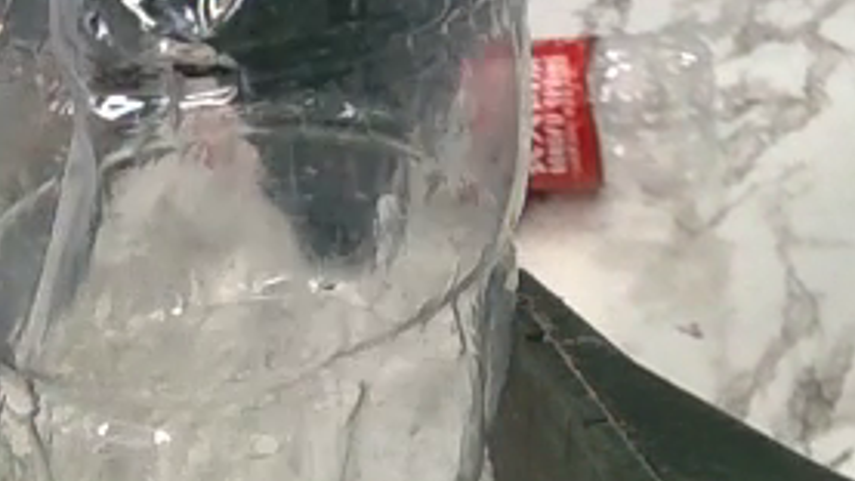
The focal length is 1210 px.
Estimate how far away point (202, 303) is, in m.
0.09
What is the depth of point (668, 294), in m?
0.46
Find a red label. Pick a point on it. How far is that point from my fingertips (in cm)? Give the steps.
Where the fingertips would meet: at (243, 300), depth ≈ 14.9 cm
Red label: at (566, 164), depth ≈ 47.9 cm
Forward = object depth − fingertip depth = 47.9 − 14.9 = 33.0 cm
Right of the fingertips ≈ 11.4 cm
Down from the fingertips ≈ -1.2 cm
Straight-line distance = √(forward² + right² + down²) = √(33.0² + 11.4² + (-1.2)²) = 34.9 cm
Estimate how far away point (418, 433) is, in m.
0.11
